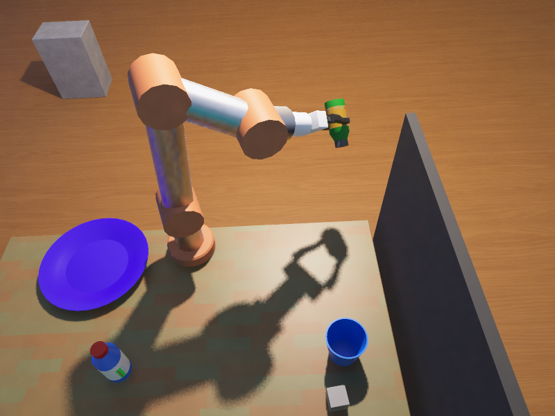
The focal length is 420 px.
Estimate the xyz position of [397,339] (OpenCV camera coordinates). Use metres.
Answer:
(0.286, 0.313, 0.992)

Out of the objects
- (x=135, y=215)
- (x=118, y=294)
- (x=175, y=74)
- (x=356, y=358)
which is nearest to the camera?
(x=175, y=74)

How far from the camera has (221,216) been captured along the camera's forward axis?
6.683ft

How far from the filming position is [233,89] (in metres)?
2.68

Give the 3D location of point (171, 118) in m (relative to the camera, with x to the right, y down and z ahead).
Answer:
(-0.180, -0.151, 0.709)

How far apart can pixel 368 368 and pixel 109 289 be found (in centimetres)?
62.2

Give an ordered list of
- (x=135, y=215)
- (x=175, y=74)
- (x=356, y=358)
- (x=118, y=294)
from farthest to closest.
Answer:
(x=135, y=215), (x=118, y=294), (x=356, y=358), (x=175, y=74)

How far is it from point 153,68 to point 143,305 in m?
0.56

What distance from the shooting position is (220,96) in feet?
2.38

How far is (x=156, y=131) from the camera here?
740 mm

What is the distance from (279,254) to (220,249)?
15.1 centimetres

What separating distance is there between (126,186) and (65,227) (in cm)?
35.0

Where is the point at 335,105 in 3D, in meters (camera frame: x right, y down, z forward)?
(0.127, -0.225, 0.917)

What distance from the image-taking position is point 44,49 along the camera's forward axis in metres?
2.40

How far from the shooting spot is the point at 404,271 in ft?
3.00

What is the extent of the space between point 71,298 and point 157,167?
1.384 feet

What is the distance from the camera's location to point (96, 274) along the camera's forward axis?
40.69 inches

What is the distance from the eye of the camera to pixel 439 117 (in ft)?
8.02

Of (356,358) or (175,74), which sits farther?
(356,358)

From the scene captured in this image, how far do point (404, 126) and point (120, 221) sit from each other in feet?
2.47

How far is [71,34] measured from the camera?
236.9cm

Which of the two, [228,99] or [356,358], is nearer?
[228,99]
